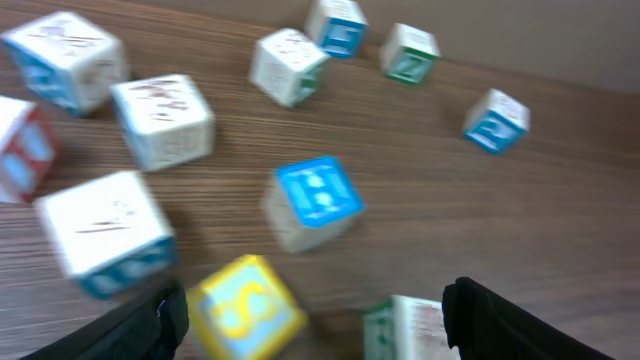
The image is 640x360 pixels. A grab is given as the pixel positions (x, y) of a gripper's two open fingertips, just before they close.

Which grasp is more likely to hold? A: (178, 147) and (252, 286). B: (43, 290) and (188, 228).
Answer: B

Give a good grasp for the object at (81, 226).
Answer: [[34, 280], [184, 215]]

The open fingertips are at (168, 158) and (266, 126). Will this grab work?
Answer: No

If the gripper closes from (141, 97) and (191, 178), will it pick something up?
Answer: Yes

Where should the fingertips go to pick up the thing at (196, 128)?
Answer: [[102, 151], [218, 122]]

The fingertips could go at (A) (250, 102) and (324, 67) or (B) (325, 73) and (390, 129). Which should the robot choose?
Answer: A

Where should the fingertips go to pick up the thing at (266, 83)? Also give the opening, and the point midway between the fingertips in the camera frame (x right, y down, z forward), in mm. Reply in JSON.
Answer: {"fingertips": [[254, 55], [318, 104]], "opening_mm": 54, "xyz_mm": [-22, -65, 208]}

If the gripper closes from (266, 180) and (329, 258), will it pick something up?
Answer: Yes

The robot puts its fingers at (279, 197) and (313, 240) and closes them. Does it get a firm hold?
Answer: No

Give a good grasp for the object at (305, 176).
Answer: [[283, 163], [342, 265]]

